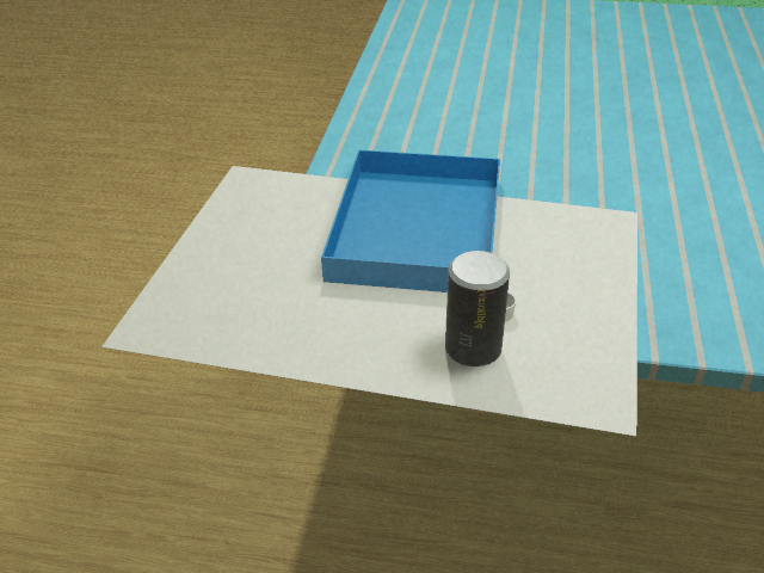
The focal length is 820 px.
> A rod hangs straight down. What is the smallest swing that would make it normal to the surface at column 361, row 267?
approx. 90 deg
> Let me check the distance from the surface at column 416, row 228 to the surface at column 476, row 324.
approx. 0.286 m
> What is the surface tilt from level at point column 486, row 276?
approx. 0 deg
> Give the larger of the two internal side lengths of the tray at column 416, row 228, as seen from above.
approx. 0.263 m
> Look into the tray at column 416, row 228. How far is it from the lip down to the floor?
approx. 0.038 m
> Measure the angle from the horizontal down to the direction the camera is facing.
approx. 40 deg
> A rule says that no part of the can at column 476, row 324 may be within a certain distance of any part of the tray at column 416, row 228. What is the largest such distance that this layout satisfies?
approx. 0.065 m
